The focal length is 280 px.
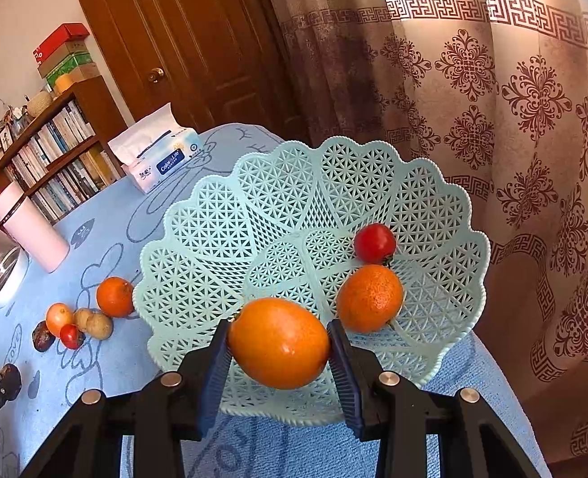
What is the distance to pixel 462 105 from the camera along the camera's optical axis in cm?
43.0

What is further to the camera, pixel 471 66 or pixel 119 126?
pixel 119 126

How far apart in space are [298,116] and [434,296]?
123.9 cm

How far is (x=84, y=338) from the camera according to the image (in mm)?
205

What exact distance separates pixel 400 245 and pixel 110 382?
9.98 inches

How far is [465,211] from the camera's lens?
14.4 centimetres

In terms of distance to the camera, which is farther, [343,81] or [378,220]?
[343,81]

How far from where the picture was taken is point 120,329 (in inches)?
8.06

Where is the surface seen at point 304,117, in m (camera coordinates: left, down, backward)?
(-0.050, -0.497, -1.057)

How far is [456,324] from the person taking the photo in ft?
0.338

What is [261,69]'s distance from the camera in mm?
1062

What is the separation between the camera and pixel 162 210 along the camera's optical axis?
324mm

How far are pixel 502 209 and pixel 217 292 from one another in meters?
0.424

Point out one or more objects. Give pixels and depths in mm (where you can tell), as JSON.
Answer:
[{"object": "tissue box", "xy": [161, 161], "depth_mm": 384}, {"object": "pink flask", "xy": [31, 233]}, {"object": "red tomato", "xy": [375, 243], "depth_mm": 178}, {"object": "mint lattice basket", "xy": [281, 188], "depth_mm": 243}]

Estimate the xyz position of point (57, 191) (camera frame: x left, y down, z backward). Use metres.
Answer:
(1.223, -0.279, -1.029)

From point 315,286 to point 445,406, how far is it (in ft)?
0.428

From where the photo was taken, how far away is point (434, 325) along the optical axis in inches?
4.74

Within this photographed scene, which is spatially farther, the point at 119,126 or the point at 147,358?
the point at 119,126
